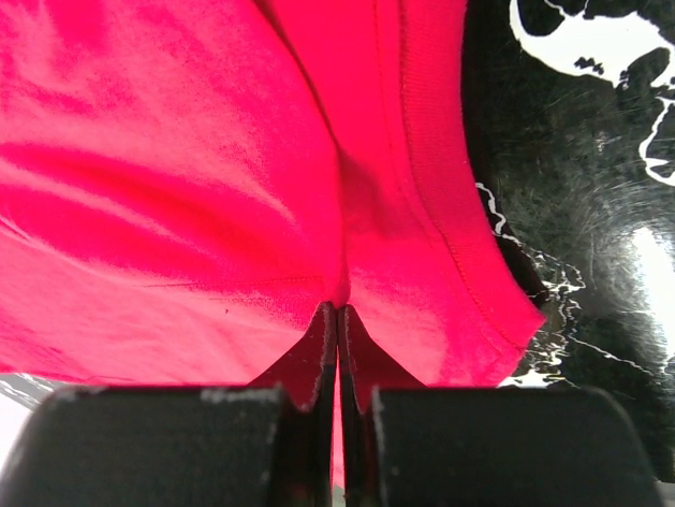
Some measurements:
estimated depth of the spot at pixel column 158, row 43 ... 127 mm
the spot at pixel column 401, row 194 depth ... 138 mm
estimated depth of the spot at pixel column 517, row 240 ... 140 mm
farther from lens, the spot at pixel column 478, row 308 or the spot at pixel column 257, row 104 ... The spot at pixel column 478, row 308
